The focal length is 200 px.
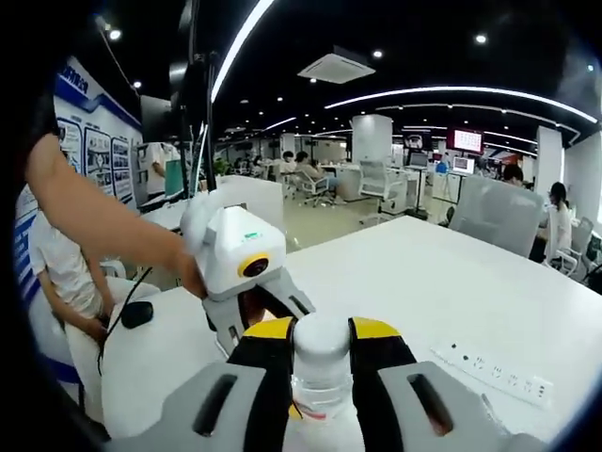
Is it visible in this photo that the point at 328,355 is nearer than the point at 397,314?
Yes

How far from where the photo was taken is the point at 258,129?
481.7cm

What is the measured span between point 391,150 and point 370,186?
2.71m

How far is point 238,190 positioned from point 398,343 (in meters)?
1.99

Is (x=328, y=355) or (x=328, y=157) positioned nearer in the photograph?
(x=328, y=355)

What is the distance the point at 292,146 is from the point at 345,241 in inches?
191.35

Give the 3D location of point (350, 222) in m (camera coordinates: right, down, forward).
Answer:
(0.513, -0.119, 3.041)

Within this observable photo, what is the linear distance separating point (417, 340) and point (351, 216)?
3.12 m

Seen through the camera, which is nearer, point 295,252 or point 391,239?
point 295,252

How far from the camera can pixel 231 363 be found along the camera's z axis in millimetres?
60

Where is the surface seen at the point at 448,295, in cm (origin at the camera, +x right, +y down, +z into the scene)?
(30.7, 15.2, 37.6)

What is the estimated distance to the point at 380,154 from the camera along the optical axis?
4827mm

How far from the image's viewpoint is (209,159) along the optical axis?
59.0cm

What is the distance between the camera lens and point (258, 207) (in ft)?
6.45

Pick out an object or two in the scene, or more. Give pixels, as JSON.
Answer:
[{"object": "power strip", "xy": [489, 367]}]

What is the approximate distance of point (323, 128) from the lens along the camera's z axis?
5077 mm

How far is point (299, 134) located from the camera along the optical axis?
198.89 inches

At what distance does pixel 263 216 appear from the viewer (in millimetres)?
2016
